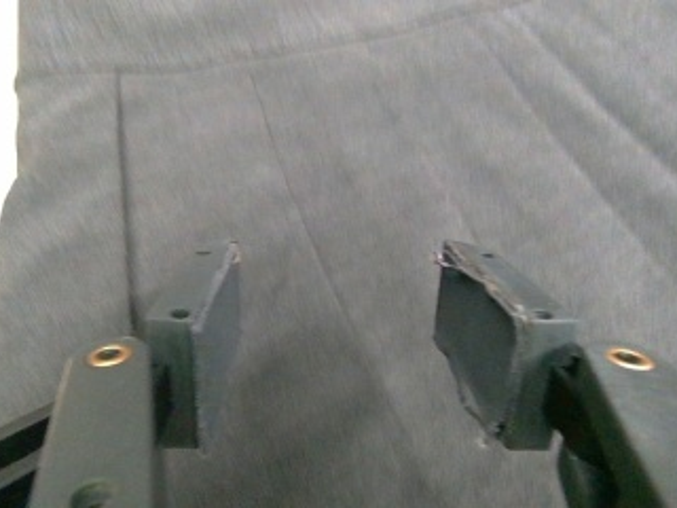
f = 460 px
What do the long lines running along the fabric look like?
They look like pleats or creases in the cloth.
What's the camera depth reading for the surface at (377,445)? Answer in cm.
13.0 cm
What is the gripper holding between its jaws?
Nothing
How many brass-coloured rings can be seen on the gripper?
There are two brass-coloured rings on the gripper.
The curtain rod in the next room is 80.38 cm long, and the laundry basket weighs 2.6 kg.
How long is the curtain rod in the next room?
The curtain rod is 80.38 cm long.
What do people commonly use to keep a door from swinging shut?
A doorstop
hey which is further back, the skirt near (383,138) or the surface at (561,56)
the surface at (561,56)
